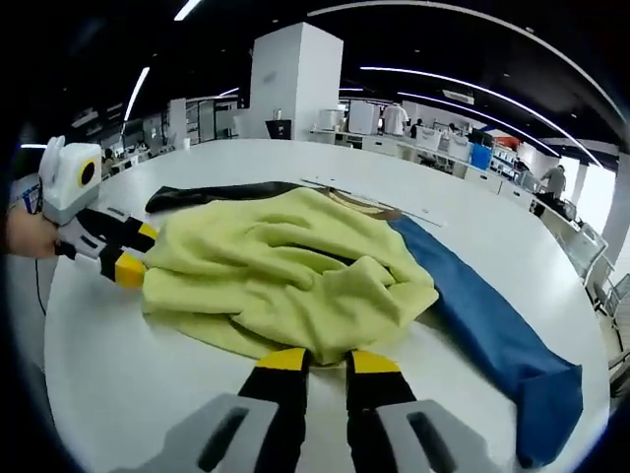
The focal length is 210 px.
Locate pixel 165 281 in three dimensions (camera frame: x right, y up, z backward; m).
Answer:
(-0.125, -0.023, -0.128)

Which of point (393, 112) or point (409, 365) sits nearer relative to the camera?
point (409, 365)

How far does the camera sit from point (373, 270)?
5.33 inches

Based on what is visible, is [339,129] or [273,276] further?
[339,129]

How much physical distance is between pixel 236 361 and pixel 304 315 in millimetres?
54

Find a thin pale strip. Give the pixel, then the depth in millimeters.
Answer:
(423, 218), 304 millimeters

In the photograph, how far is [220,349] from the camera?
0.115 m

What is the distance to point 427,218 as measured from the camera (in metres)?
0.308

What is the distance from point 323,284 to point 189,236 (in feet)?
0.408

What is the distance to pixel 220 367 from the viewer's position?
0.335 ft

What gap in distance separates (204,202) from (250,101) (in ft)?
10.418

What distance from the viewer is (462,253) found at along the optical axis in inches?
9.08

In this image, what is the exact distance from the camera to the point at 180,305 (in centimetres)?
12.1

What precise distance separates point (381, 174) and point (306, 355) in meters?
0.509

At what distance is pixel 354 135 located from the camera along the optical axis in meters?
1.967

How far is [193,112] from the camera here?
4.154 metres

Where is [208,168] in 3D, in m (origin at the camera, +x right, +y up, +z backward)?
(-0.343, 0.248, -0.508)

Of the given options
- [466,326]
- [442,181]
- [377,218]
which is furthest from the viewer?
[442,181]
